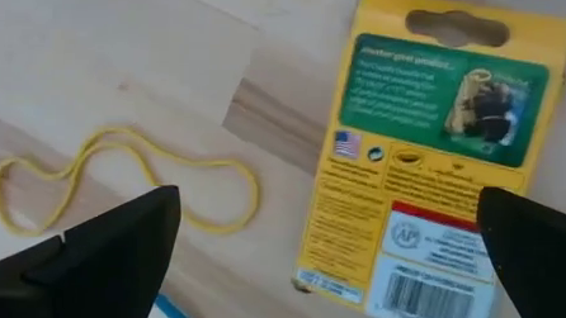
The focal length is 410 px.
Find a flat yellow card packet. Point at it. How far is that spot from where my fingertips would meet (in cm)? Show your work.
Where the fingertips would meet: pixel (331, 202), depth ≈ 10.9 cm
Flat yellow card packet: pixel (435, 156), depth ≈ 13.8 cm
Ahead = object depth - fingertip depth = 13.8 - 10.9 = 2.9 cm
Right of the fingertips ≈ 3.8 cm
Down from the fingertips ≈ -1.0 cm
Total distance = sqrt(ahead^2 + right^2 + down^2) = sqrt(2.9^2 + 3.8^2 + (-1.0)^2) = 4.9 cm
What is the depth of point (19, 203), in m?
0.205
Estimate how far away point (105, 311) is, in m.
0.072
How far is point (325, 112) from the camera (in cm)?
16.1
